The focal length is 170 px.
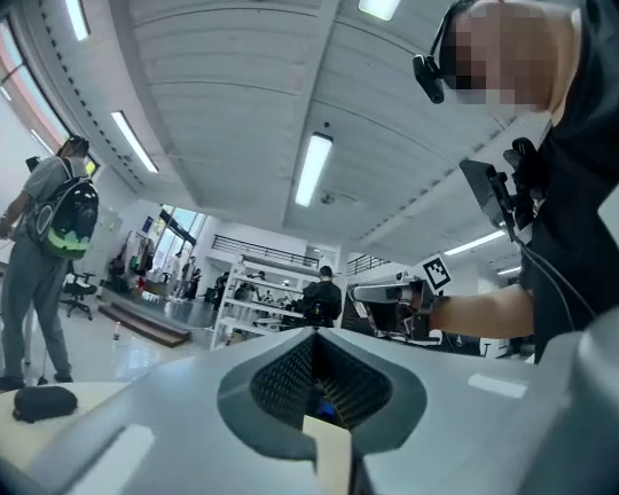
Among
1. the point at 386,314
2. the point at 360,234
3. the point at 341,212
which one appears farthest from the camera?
the point at 360,234

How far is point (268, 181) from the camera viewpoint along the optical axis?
261.2 centimetres

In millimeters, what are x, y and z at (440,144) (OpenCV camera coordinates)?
(1404, -1100, 1413)

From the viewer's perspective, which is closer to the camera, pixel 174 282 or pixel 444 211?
pixel 444 211

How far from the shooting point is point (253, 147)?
78.46 inches

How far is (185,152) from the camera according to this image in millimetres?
2177

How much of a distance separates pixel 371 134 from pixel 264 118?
1.167 meters

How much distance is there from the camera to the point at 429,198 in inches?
81.32

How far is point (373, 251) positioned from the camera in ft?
13.530

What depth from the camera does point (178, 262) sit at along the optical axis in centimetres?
501.8

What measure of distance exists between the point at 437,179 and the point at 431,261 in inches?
91.07

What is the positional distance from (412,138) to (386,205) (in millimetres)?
1287

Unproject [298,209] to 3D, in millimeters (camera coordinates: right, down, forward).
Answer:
(-211, -737, 3266)

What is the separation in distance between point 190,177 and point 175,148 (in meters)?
0.705

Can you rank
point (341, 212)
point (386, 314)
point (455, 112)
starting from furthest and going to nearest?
point (341, 212) > point (455, 112) > point (386, 314)

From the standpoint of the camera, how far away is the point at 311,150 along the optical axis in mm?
1505

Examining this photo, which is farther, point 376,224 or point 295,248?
point 295,248

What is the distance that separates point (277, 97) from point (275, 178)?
48.88 inches

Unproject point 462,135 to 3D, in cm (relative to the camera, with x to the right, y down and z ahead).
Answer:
(155.7, -113.8, 121.3)

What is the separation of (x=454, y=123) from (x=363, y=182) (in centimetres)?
133.7

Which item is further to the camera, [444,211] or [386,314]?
[444,211]

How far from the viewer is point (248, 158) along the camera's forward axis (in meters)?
2.192

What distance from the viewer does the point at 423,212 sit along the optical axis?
255.9 centimetres
